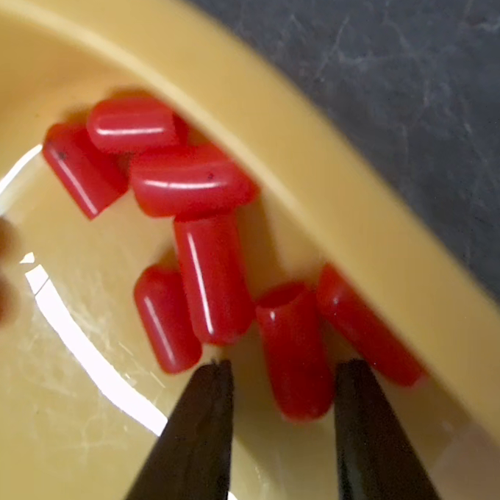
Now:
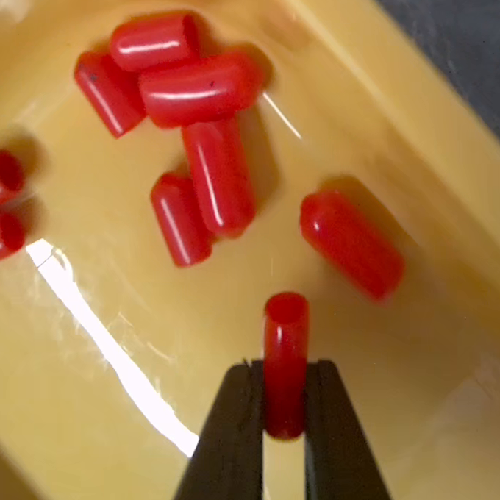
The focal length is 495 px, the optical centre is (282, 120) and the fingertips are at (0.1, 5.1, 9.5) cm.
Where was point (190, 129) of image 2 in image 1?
[183, 224]
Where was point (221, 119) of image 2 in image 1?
[219, 214]
